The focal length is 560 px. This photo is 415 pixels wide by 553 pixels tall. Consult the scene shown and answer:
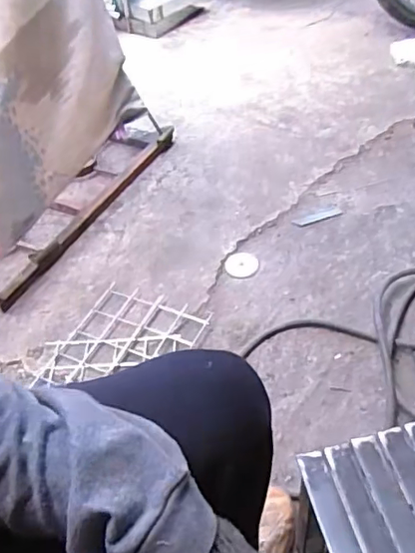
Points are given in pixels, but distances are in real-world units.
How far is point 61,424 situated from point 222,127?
1.332 m

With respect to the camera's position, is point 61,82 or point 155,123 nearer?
point 61,82

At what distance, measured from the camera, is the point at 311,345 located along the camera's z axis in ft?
3.366

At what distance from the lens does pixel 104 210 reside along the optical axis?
133.2cm

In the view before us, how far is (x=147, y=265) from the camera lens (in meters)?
1.211

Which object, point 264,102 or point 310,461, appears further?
point 264,102

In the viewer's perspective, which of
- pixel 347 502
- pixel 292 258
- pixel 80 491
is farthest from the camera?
pixel 292 258

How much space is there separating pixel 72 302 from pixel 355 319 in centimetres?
56.8

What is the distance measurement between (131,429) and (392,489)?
23.7 centimetres

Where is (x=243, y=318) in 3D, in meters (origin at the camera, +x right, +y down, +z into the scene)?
(0.072, 0.082, 1.082)

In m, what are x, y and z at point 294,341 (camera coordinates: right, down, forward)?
(0.164, 0.122, 1.035)

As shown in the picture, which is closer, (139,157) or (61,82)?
(61,82)

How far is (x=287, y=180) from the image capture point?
137.5 cm

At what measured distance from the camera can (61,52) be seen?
43.85 inches

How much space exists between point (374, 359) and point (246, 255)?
36.7 centimetres

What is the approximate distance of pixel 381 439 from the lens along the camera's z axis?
1.595 ft

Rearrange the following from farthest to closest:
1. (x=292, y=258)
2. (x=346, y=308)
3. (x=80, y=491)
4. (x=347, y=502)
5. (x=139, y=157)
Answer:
1. (x=139, y=157)
2. (x=292, y=258)
3. (x=346, y=308)
4. (x=347, y=502)
5. (x=80, y=491)

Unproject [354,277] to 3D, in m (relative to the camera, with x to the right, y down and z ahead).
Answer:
(0.304, 0.003, 1.130)

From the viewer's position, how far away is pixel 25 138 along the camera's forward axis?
1076mm

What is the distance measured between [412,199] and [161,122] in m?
0.719

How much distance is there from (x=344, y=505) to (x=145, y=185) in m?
1.068

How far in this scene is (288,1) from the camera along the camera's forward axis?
2132 mm

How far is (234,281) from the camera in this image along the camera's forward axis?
1.160 metres
